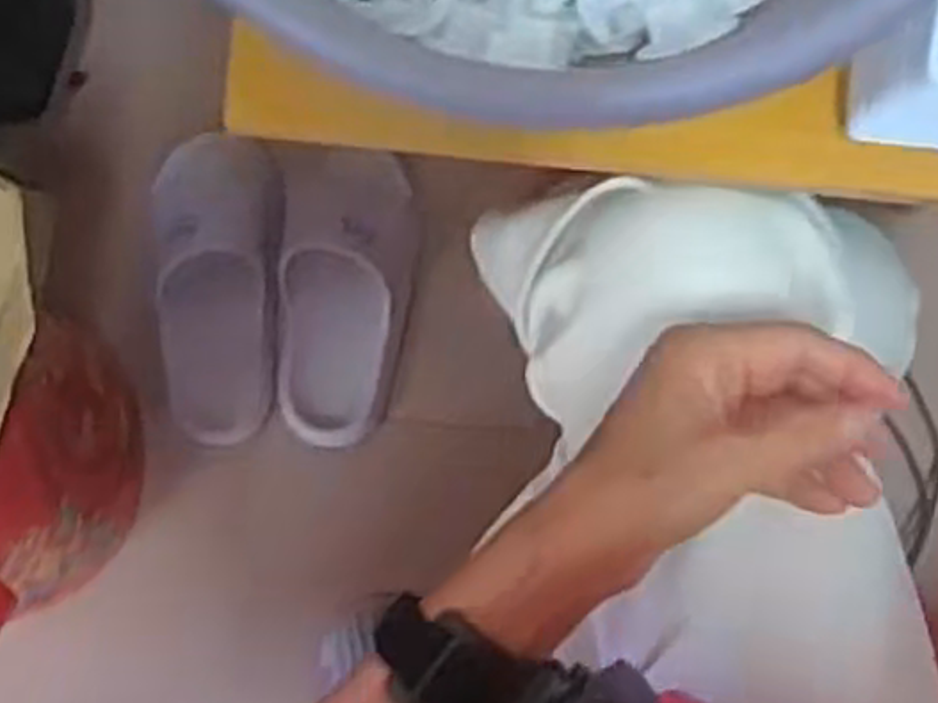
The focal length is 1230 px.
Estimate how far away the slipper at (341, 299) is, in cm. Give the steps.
Edge pixels: (355, 150), (337, 449)
Actual span across the line of sight ≈ 22.1 cm
Apparent span = √((355 - 337)² + (449 - 150)²) = 300 px
Depth = focal length × actual span / apparent span = 1230 × 22.1 / 300 = 90.6 cm
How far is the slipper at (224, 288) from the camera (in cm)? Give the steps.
Edge pixels: (216, 133), (216, 446)
Actual span across the line of sight ≈ 23.0 cm
Apparent span = 446 - 133 = 313 px
Depth = focal length × actual span / apparent span = 1230 × 23.0 / 313 = 90.4 cm
